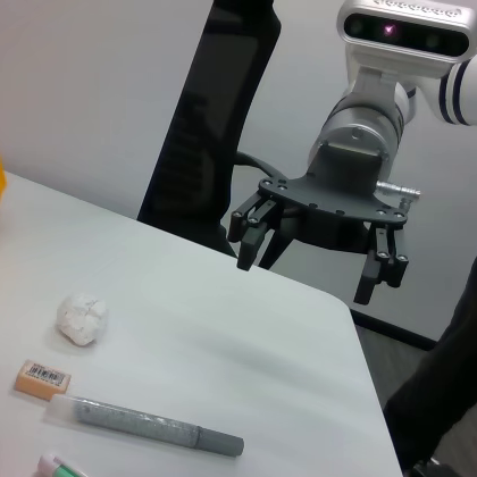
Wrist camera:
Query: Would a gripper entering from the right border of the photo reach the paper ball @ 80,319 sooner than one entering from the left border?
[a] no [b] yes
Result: a
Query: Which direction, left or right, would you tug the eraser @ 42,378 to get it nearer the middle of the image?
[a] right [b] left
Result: a
